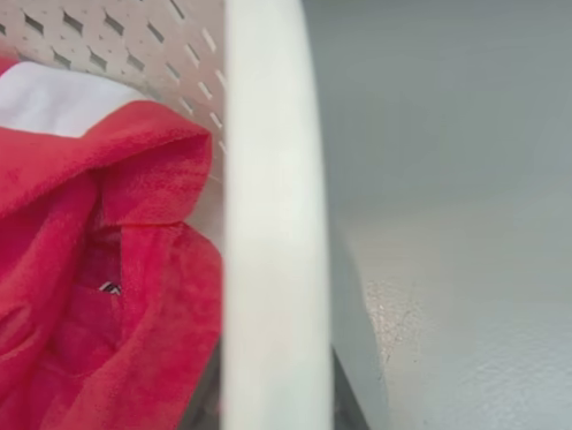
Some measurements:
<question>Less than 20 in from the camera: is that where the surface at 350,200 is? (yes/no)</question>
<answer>yes</answer>
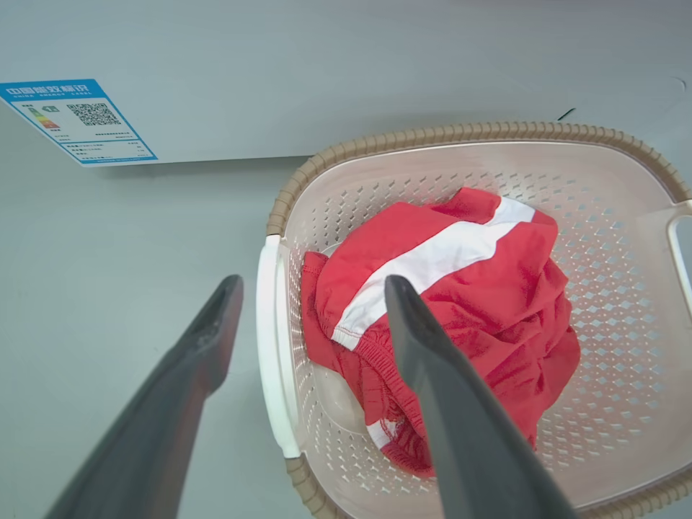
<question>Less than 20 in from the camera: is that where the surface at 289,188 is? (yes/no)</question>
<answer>yes</answer>
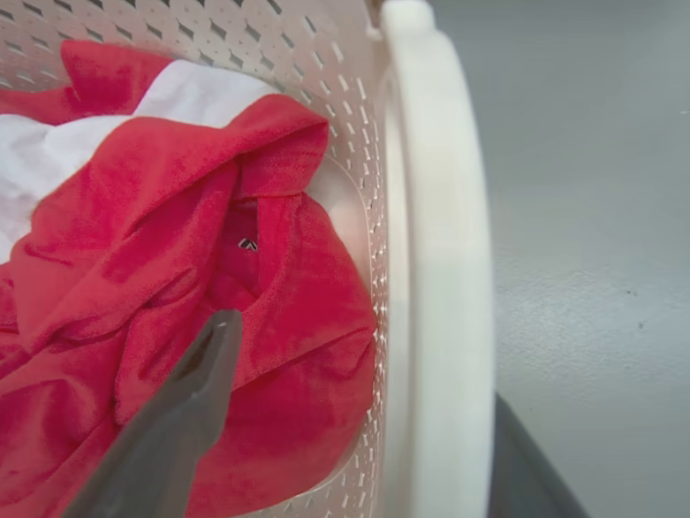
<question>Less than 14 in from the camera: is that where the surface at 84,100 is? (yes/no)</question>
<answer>yes</answer>
